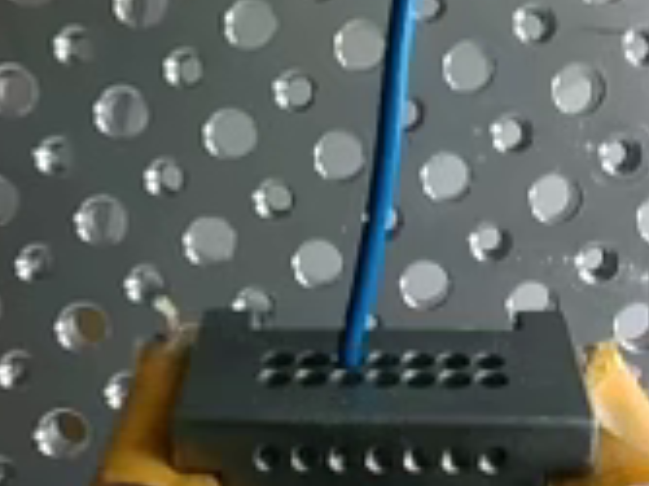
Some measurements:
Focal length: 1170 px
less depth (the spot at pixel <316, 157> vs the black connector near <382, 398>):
the black connector near <382, 398>
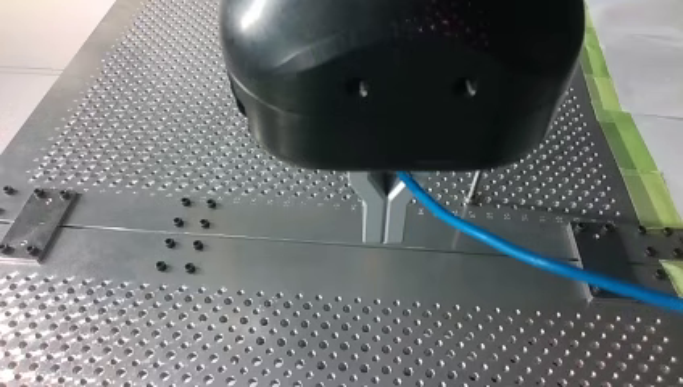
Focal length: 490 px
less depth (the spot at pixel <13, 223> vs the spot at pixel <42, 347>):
the spot at pixel <42, 347>
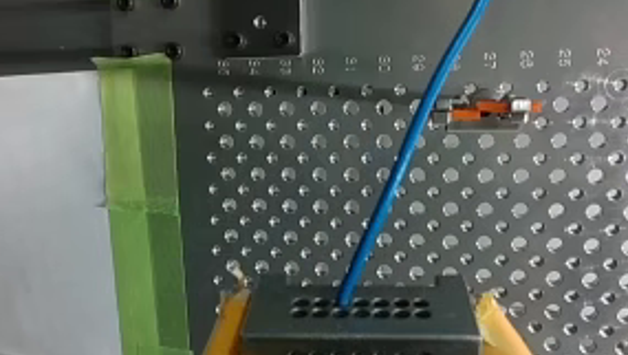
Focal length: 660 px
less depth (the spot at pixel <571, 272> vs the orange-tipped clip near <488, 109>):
the orange-tipped clip near <488, 109>
